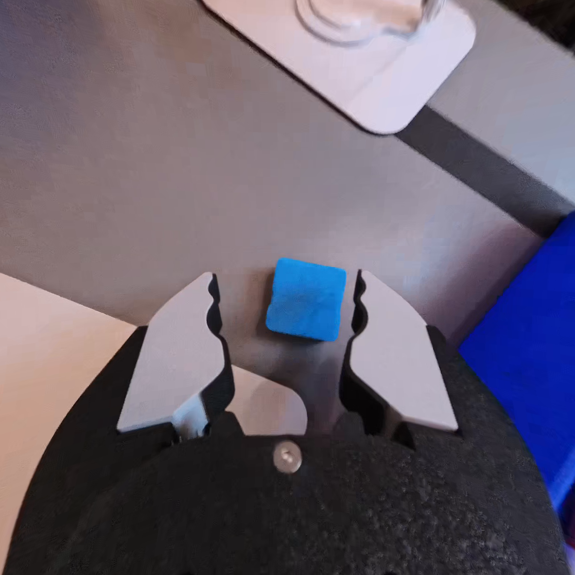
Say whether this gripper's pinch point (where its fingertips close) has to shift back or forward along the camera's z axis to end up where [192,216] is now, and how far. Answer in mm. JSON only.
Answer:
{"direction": "forward", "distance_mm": 41}

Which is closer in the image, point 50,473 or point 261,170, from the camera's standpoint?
point 50,473

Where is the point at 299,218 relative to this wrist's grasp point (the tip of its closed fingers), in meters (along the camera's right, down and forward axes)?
(0.009, -0.047, 0.047)

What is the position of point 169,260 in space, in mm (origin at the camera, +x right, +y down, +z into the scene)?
(-87, -20, 178)

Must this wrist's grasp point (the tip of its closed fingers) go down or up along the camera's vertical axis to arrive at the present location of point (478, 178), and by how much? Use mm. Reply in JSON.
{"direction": "up", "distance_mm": 87}

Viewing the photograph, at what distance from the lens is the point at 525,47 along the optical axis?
0.776 ft

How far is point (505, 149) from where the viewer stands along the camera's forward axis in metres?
0.217

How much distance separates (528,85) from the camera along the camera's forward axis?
0.230 m

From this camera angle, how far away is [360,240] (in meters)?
0.193

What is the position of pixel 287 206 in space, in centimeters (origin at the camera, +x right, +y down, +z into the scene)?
(0.0, -6.4, 19.2)

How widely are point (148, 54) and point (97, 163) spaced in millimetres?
107

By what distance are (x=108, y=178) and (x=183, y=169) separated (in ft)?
0.185

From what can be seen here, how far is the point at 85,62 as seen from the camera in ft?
0.648

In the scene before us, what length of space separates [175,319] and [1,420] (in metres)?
0.165

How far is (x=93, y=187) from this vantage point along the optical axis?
0.598ft

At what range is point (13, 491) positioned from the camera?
5.72 inches

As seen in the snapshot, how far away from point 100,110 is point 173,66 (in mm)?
71

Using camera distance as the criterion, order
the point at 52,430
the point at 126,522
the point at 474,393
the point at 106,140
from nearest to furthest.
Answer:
the point at 126,522, the point at 474,393, the point at 52,430, the point at 106,140

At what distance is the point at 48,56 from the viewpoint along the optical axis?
19.6 cm

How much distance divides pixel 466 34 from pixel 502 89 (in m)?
0.062

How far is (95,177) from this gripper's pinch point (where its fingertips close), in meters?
0.169

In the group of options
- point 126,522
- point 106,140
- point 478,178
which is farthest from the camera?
point 478,178

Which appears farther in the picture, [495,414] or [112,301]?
[112,301]

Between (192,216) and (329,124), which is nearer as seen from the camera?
(192,216)

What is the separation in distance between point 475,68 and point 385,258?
0.696ft

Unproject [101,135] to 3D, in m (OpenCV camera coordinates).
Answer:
(-0.146, -0.119, 0.189)

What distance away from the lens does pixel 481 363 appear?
0.494 feet
